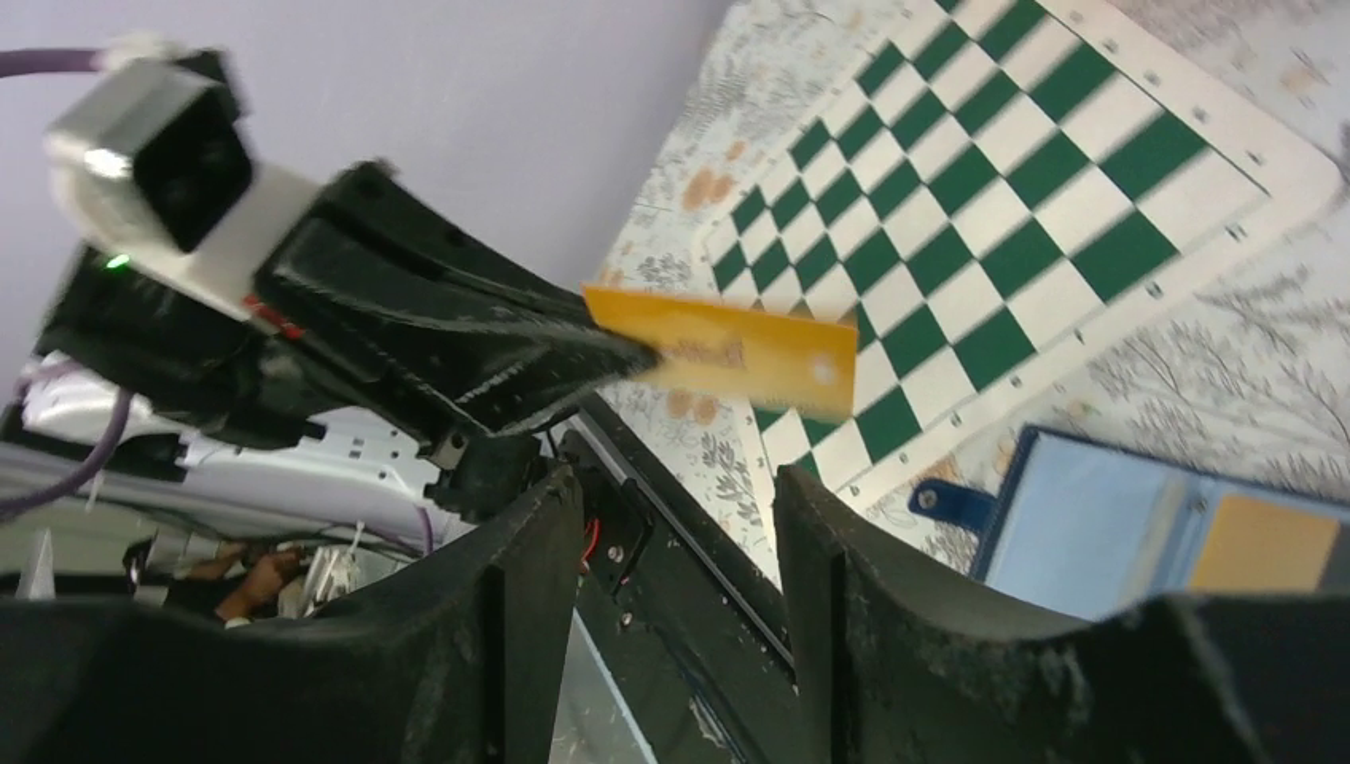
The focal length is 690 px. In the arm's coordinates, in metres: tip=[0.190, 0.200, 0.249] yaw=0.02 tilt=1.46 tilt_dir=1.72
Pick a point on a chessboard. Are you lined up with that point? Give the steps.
Chessboard: pixel (1029, 179)
Where the gripper would land if it went straight down: (1137, 619)
Gap right in the picture ≈ 0.019 m (measured in the arm's xy plane; from this camera angle, the point appears left of the landing spot)
Gap up in the picture ≈ 0.237 m
Picture right, in the arm's axes = (cos(yaw), sin(yaw)) = (cos(0.02), sin(0.02)) = (1.000, 0.020)
Picture up, in the arm's axes = (-sin(yaw), cos(yaw)) = (-0.020, 1.000)
Move = gap right × picture right + gap up × picture up = 0.019 × (1.000, 0.020) + 0.237 × (-0.020, 1.000) = (0.014, 0.237) m
Target = tip + move = (0.190, 0.200) + (0.014, 0.237) = (0.204, 0.437) m
Distance to move = √(0.014² + 0.237²) = 0.237 m
Lined up (within 0.02 m)? 0.237 ≥ 0.02, so no
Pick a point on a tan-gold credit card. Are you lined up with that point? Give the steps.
Tan-gold credit card: pixel (776, 358)
Where the gripper would land if it went straight down: (1137, 619)
Gap right in the picture ≈ -0.012 m
Gap up in the picture ≈ 0.055 m
Picture right, in the arm's axes = (cos(yaw), sin(yaw)) = (cos(0.02), sin(0.02)) = (1.000, 0.020)
Picture up, in the arm's axes = (-sin(yaw), cos(yaw)) = (-0.020, 1.000)
Move = gap right × picture right + gap up × picture up = -0.012 × (1.000, 0.020) + 0.055 × (-0.020, 1.000) = (-0.013, 0.055) m
Target = tip + move = (0.190, 0.200) + (-0.013, 0.055) = (0.177, 0.255) m
Distance to move = √((-0.013)² + 0.055²) = 0.057 m
Lined up (within 0.02 m)? 0.057 ≥ 0.02, so no
